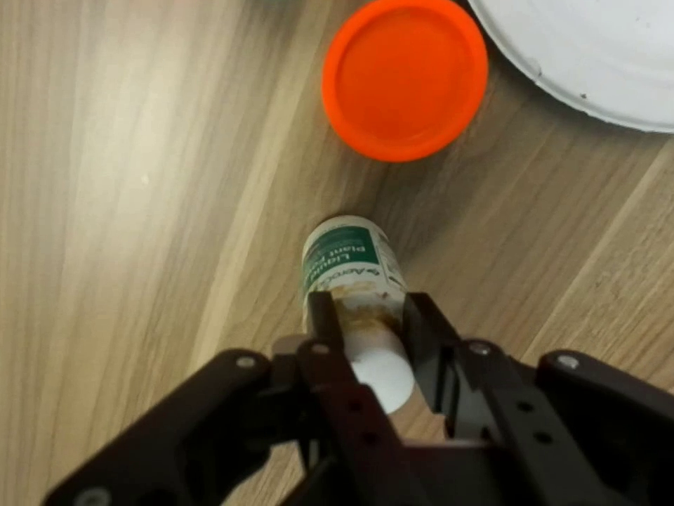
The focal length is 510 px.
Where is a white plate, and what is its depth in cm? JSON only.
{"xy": [623, 57], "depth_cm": 20.1}
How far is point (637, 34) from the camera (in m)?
0.199
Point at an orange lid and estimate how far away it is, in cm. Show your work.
Pixel: (404, 74)
Opposite edges: (322, 80), (486, 80)
Size in the image = 486 - 322 = 164 px
Real size ≈ 5.1 cm
Distance = focal length × real size / size in the image = 510 × 5.1 / 164 = 15.9 cm
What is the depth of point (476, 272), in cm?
24.8
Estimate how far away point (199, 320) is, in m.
0.269
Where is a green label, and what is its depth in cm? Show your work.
Pixel: (345, 247)
Opposite edges: (302, 267), (371, 240)
Size in the image = √((371 - 302)² + (267 - 240)²) = 74 px
Real size ≈ 3.1 cm
Distance = focal length × real size / size in the image = 510 × 3.1 / 74 = 21.4 cm
